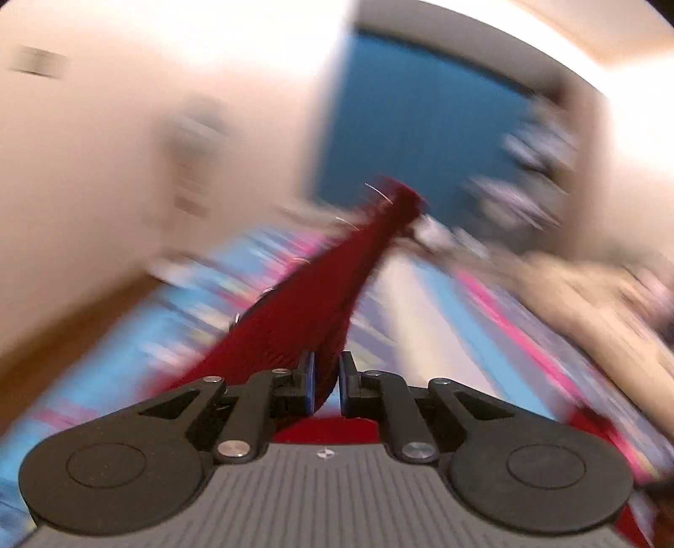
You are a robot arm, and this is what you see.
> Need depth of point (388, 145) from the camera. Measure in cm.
234.4
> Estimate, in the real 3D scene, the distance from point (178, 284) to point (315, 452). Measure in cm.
62.1
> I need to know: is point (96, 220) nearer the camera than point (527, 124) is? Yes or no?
Yes.
